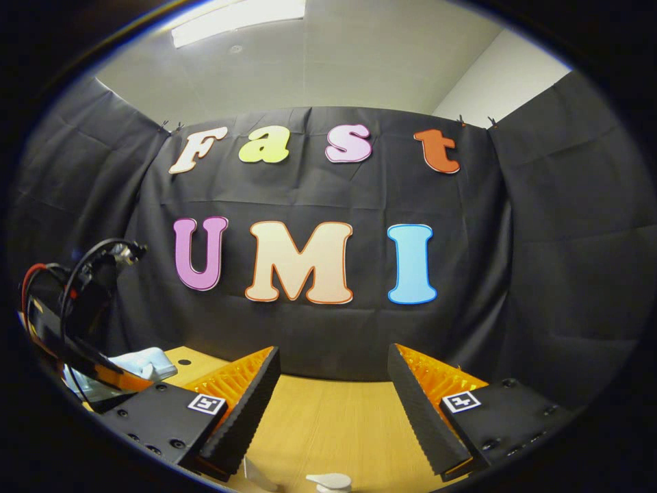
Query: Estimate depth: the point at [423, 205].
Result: 78 centimetres
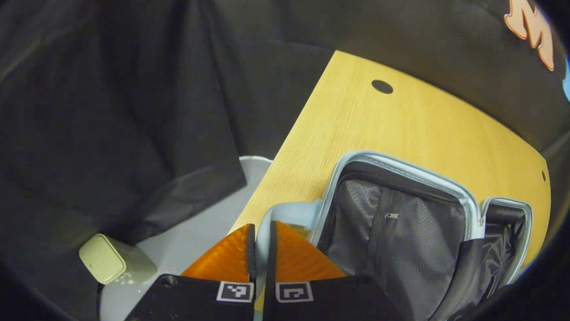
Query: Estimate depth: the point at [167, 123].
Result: 54 centimetres
